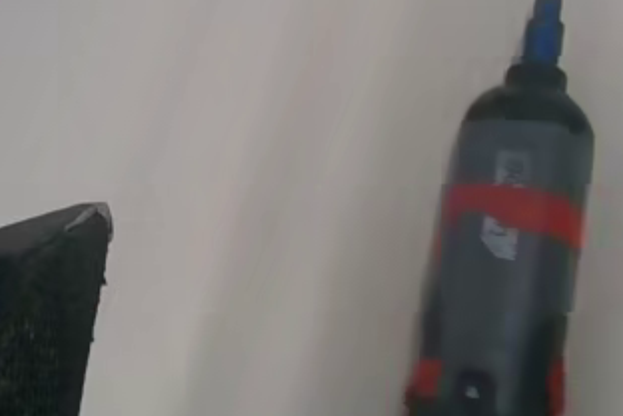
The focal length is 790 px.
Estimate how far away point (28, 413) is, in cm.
7.4
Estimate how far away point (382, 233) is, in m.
0.220
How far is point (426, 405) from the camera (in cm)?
17.0
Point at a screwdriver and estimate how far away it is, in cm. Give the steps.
Position in the image: (484, 393)
Edges: (442, 205), (582, 231)
Size in pixels = sqrt((582 - 442)^2 + (231 - 205)^2) = 142 px
Physical size: about 3.2 cm
Depth = focal length * physical size / size in pixels = 790 * 3.2 / 142 = 17.8 cm
